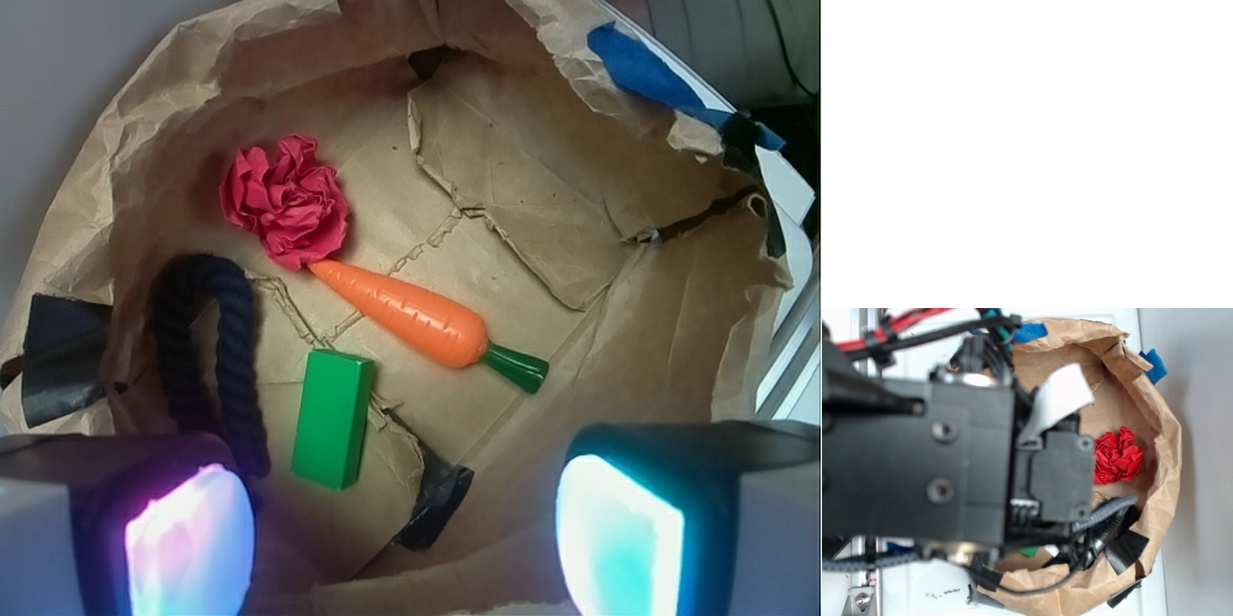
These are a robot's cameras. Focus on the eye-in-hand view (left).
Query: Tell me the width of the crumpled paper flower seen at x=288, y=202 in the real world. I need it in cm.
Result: 5.4 cm
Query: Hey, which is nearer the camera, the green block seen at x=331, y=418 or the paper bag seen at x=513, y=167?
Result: The green block
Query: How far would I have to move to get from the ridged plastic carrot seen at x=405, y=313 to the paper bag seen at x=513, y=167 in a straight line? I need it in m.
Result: 0.107 m
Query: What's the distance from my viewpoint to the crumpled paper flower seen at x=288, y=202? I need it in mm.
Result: 188 mm
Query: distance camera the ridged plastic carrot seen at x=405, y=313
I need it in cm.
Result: 20.0 cm
